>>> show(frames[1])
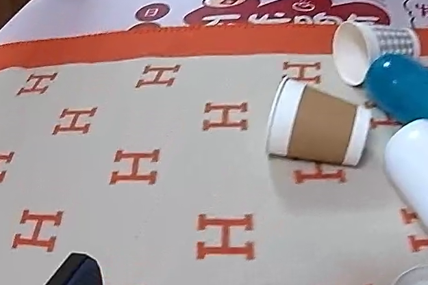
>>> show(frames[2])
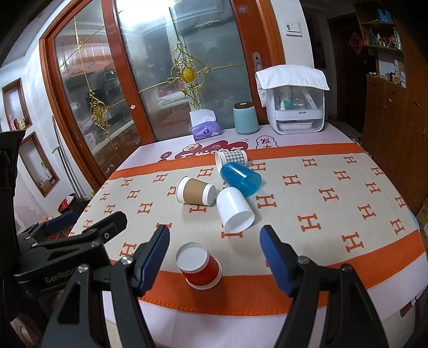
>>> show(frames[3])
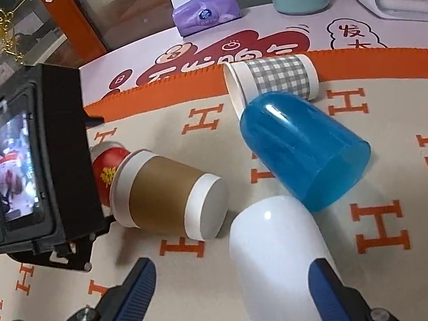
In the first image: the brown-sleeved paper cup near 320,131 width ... 87mm
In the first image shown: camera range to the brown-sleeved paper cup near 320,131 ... 357mm
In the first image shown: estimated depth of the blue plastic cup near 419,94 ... 389mm
